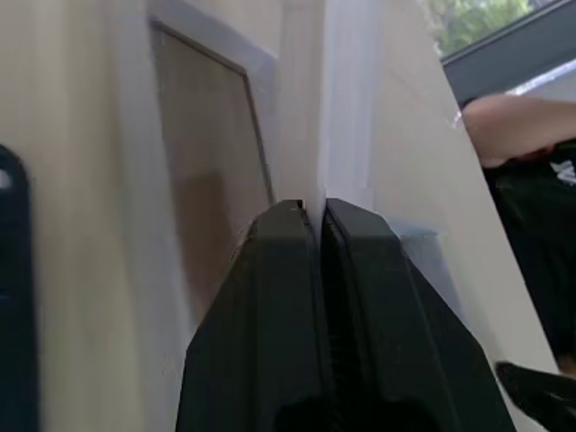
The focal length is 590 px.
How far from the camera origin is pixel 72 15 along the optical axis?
200 millimetres

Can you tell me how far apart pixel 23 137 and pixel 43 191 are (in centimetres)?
1.7

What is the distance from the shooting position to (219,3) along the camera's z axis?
292 mm

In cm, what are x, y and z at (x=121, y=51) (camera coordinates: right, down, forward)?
(-6.2, -6.2, 21.3)

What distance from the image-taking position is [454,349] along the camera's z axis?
66mm

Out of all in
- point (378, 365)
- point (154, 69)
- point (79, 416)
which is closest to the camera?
point (378, 365)

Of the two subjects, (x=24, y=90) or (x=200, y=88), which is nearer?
(x=24, y=90)

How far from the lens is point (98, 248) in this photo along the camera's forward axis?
0.176 metres

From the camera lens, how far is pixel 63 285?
0.162 meters

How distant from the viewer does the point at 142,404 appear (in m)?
0.170

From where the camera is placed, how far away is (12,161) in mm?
157

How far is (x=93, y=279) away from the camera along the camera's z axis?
17.1cm

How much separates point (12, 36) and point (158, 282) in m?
0.090

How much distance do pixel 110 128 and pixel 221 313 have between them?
0.144 meters

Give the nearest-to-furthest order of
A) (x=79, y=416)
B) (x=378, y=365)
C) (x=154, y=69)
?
1. (x=378, y=365)
2. (x=79, y=416)
3. (x=154, y=69)

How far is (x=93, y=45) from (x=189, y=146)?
5.2 centimetres

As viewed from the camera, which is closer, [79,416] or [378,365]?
[378,365]

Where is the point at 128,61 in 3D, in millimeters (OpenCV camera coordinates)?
(-60, -58, 214)

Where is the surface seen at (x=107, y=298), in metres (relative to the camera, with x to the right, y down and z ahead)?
(-0.053, 0.024, 0.173)

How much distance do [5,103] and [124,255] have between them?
2.28 inches

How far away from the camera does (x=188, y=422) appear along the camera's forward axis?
0.201 ft

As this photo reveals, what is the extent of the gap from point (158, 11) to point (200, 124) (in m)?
0.053
